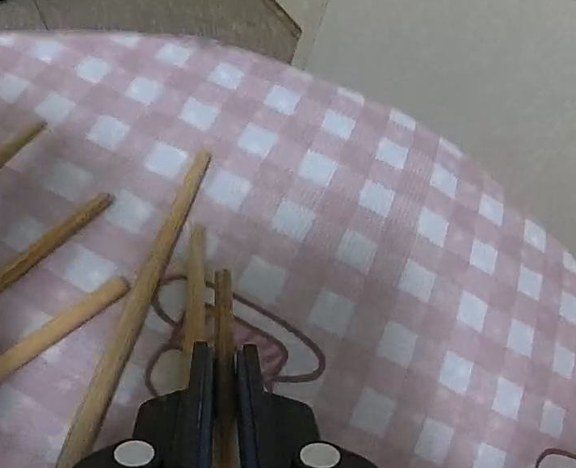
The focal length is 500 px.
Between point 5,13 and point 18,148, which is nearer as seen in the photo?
point 18,148

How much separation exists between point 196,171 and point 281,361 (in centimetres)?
7.0

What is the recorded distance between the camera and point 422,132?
204mm

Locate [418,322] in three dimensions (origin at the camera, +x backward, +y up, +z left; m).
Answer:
(-0.161, -0.029, -0.044)

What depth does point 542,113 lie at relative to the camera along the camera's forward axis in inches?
11.78

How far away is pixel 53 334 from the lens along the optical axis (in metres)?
0.130

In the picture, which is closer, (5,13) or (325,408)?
(325,408)

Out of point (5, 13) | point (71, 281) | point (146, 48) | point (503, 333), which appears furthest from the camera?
point (5, 13)

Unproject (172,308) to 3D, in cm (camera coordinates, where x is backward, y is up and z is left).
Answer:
(-14.4, -2.2, 3.4)

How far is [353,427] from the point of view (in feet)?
0.460

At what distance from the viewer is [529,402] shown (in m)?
0.158

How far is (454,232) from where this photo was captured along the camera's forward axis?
0.182 meters

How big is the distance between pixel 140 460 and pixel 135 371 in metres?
0.062

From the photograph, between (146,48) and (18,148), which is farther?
(146,48)

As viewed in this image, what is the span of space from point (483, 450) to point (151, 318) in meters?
0.116

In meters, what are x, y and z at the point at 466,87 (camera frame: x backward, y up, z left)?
(-0.346, 0.107, -0.135)

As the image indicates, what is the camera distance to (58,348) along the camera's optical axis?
13.0 centimetres

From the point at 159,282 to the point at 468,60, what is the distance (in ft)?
0.952

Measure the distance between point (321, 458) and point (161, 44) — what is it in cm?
17.3

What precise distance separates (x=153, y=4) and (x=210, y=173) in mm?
1250

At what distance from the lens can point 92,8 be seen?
116.4cm

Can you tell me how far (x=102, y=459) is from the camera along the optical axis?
2.86 inches

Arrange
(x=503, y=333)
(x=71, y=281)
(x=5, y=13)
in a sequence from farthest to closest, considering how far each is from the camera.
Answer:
(x=5, y=13) → (x=503, y=333) → (x=71, y=281)
